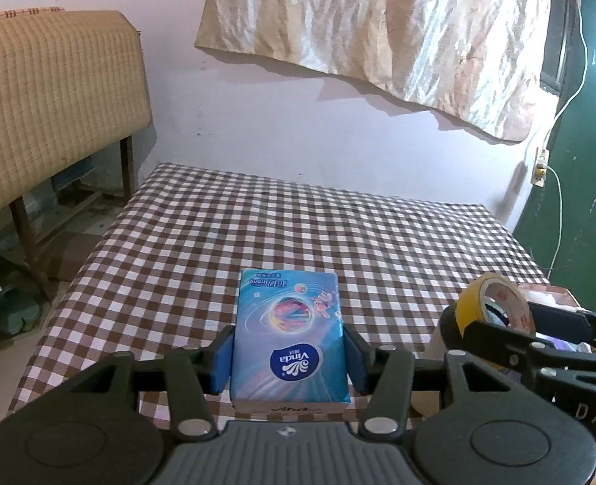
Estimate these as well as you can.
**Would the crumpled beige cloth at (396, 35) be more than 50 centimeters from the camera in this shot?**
Yes

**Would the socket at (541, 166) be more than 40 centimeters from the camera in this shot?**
Yes

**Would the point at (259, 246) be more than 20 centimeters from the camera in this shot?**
Yes

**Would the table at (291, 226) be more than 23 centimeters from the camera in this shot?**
Yes

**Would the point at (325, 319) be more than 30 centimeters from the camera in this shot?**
No

